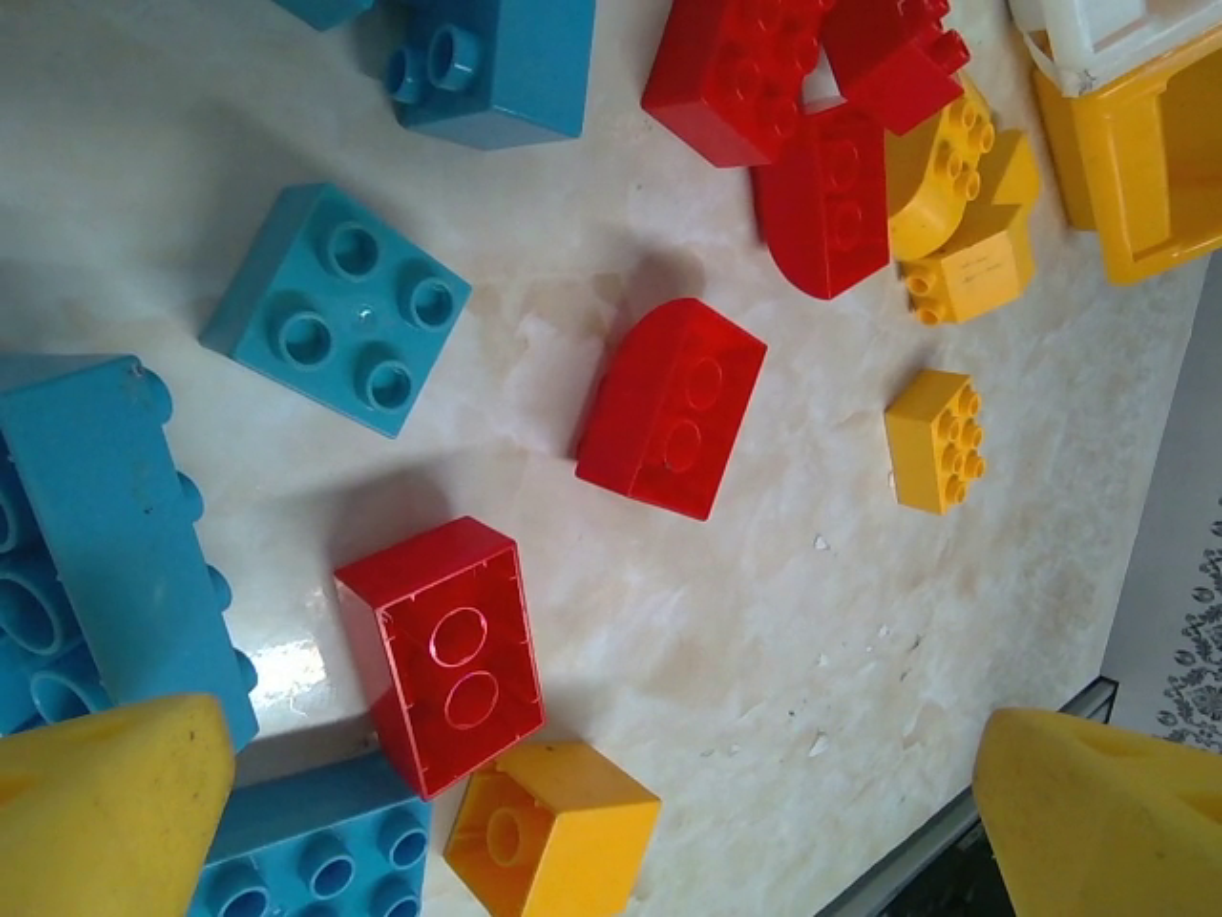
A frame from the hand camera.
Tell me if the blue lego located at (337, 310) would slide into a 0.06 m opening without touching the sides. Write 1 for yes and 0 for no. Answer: 1
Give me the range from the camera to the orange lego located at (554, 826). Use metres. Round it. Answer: 0.17
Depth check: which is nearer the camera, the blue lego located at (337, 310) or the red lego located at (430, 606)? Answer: blue lego
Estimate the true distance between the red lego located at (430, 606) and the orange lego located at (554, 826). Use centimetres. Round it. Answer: 6
